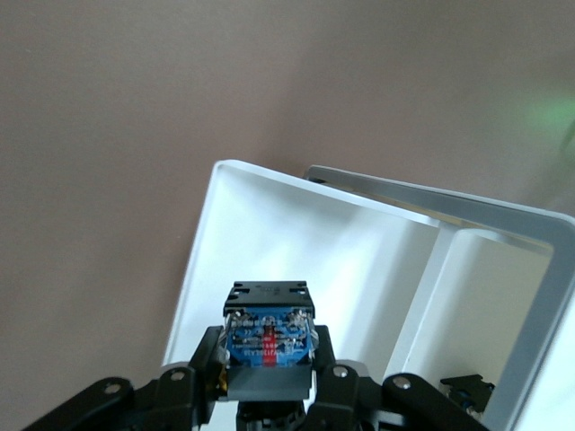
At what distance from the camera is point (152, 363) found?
0.386m

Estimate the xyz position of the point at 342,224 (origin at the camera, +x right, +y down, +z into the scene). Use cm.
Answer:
(3.8, 0.6, 24.8)

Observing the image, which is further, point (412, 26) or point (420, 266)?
point (412, 26)

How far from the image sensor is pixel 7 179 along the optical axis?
0.304 metres

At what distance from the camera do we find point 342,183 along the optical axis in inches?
12.10

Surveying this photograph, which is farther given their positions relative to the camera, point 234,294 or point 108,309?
point 108,309

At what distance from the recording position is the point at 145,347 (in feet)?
1.244

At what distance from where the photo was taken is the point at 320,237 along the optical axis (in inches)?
9.77

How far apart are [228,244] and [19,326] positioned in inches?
10.26

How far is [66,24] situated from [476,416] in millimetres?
415

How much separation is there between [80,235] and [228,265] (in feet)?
0.619

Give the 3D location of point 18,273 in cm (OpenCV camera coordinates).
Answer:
(-25.5, 5.3, 32.4)

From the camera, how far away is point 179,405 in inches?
3.67

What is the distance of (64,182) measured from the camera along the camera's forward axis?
12.52 inches

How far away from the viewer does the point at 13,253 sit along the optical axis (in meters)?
0.319

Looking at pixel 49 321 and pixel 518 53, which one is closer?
pixel 49 321

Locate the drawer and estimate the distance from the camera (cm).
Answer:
(296, 260), 24.9 cm

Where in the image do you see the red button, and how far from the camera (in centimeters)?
(269,347), 12.5 centimeters

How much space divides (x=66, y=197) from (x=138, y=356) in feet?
0.607
